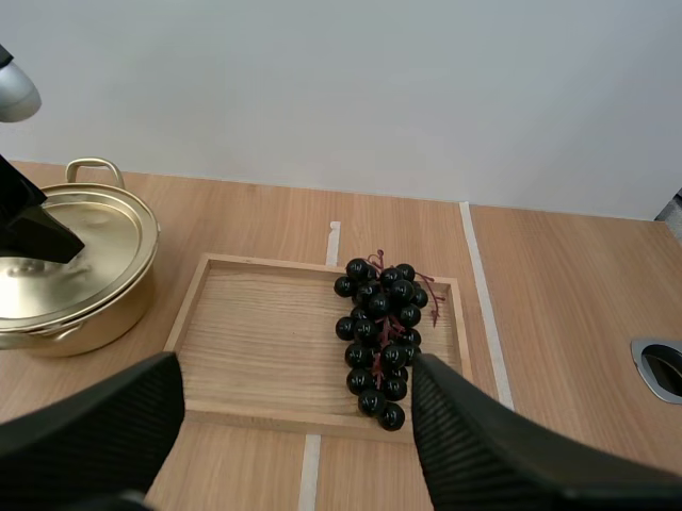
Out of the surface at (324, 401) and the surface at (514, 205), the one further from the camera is the surface at (514, 205).
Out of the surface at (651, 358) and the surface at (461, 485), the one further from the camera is the surface at (651, 358).
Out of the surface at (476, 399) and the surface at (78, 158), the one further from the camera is the surface at (78, 158).
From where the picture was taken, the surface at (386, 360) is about 12.9 inches away.
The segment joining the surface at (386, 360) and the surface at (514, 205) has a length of 12.6 inches.
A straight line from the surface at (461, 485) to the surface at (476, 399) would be 0.6 inches long.
